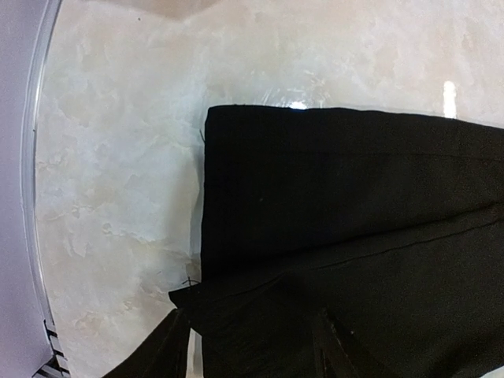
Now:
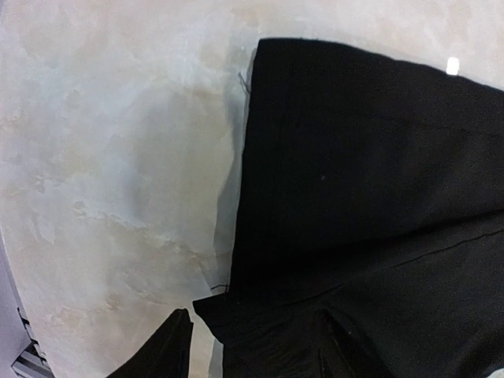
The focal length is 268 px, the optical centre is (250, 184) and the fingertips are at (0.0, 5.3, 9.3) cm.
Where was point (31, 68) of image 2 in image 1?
[68, 126]
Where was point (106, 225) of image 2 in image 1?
[126, 241]
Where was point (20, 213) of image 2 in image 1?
[58, 233]
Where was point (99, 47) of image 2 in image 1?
[119, 114]
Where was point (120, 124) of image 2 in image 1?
[136, 168]
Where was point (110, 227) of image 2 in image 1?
[129, 242]
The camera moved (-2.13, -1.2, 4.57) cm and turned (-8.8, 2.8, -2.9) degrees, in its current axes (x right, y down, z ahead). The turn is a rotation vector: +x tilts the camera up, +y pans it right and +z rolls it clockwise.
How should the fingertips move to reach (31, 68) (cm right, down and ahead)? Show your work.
Match in image 1: (68, 126)
Lens distortion: too large to triangulate
Depth by eye ≈ 9.3 cm
Right of the camera ≈ -10.8 cm
Down from the camera ≈ -5.8 cm
From the fingertips = (right, down, depth) − fingertips = (-10.8, -5.8, 9.3) − (0.0, 5.3, 9.3) = (-10.8, -11.1, 0.0) cm
Would closing now pinch that exact spot? no
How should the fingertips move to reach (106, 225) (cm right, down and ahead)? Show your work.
Match in image 1: (126, 241)
Lens distortion: large, but it has little effect on this depth
With the camera's turn undone = (126, 241) rotated by (8.8, -2.8, 2.9) degrees = (111, 193)
Disparity in y = 193 − 225 = -32 px
Pixels from centre = 193 − 184 = 9 px
Depth = (focal length × move down − pixels from centre × move ahead) / disparity = (268 × (-1.2) − 9 × 4.57) / (-32) = (-321.6 − 41.13) / (-32) = -362.73 / (-32) = 11.3 cm
Right of the camera ≈ -6.7 cm
Down from the camera ≈ 1.9 cm
From the fingertips = (right, down, depth) − fingertips = (-6.7, 1.9, 11.3) − (0.0, 5.3, 9.3) = (-6.7, -3.4, 2.0) cm
Would closing now pinch that exact spot? no
